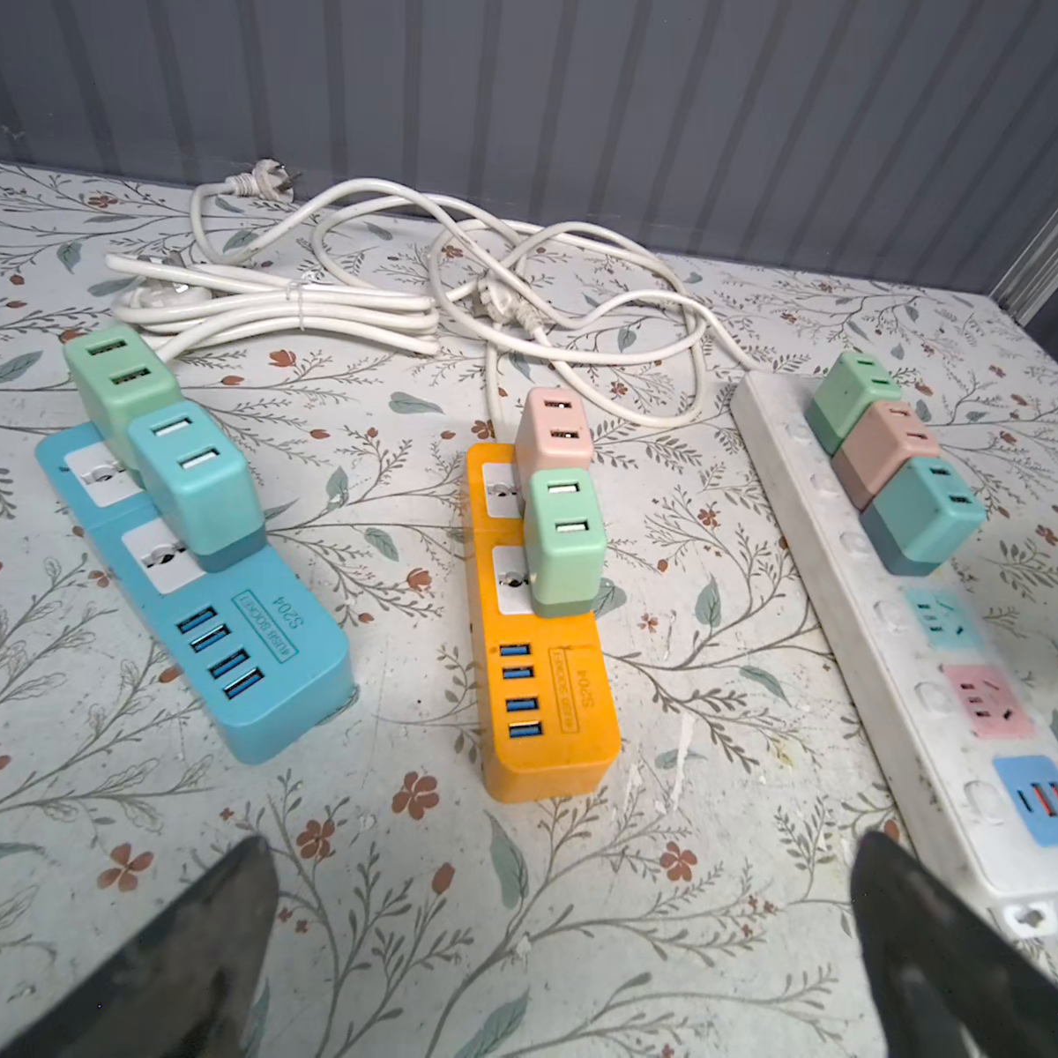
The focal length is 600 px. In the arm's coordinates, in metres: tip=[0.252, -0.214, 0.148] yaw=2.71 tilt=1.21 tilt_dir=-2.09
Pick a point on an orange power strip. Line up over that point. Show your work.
Orange power strip: at (543, 733)
Spot straight below the gripper: (465, 993)
Offset right in the picture ≈ 0.019 m
Offset up in the picture ≈ 0.071 m
Picture right, in the arm's axes = (cos(yaw), sin(yaw)) = (cos(2.71), sin(2.71)) = (-0.908, 0.418)
Picture up, in the arm's axes = (-sin(yaw), cos(yaw)) = (-0.418, -0.908)
Move = offset right × picture right + offset up × picture up = 0.019 × (-0.908, 0.418) + 0.071 × (-0.418, -0.908) = (-0.047, -0.057) m
New position = tip + move = (0.252, -0.214) + (-0.047, -0.057) = (0.205, -0.271) m
Distance to move = √((-0.047)² + (-0.057)²) = 0.074 m
Lined up already (within 0.02 m)? 0.074 ≥ 0.02, so no
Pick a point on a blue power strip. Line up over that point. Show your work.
Blue power strip: at (284, 698)
Spot straight below the gripper: (465, 993)
Offset right in the picture ≈ -0.074 m
Offset up in the picture ≈ 0.074 m
Picture right, in the arm's axes = (cos(yaw), sin(yaw)) = (cos(2.71), sin(2.71)) = (-0.908, 0.418)
Picture up, in the arm's axes = (-sin(yaw), cos(yaw)) = (-0.418, -0.908)
Move = offset right × picture right + offset up × picture up = -0.074 × (-0.908, 0.418) + 0.074 × (-0.418, -0.908) = (0.036, -0.098) m
New position = tip + move = (0.252, -0.214) + (0.036, -0.098) = (0.288, -0.312) m
Distance to move = √(0.036² + (-0.098)²) = 0.104 m
Lined up already (within 0.02 m)? 0.104 ≥ 0.02, so no
